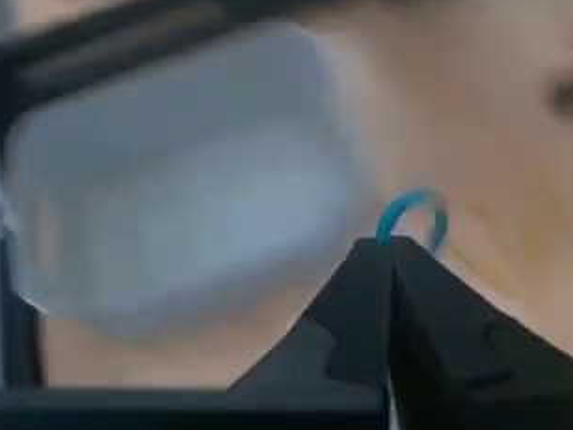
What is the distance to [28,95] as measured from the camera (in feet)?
1.555

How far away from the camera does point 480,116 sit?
1.347 ft

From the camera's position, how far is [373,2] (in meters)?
0.483

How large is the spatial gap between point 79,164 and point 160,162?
0.057 meters

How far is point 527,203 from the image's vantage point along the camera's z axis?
37.3cm

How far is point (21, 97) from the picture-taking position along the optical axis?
0.473 m

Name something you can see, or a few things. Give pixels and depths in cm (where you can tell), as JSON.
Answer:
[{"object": "pale bin", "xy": [186, 198], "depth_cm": 41.9}, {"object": "band", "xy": [408, 216]}]

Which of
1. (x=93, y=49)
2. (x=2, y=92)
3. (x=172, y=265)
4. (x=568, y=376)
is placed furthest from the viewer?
(x=93, y=49)

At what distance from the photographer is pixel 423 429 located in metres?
0.075

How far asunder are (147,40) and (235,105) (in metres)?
0.126

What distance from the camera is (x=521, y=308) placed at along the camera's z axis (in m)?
0.342

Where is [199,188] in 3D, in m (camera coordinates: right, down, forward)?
(-0.059, -0.019, 0.422)

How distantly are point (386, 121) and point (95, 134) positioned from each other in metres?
0.196

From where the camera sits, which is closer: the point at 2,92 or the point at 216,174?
the point at 216,174

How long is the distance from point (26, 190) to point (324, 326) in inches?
12.92

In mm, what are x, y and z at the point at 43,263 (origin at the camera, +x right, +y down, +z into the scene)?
(-134, 26, 344)

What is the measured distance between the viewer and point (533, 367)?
6.4cm

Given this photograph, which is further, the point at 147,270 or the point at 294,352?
the point at 147,270
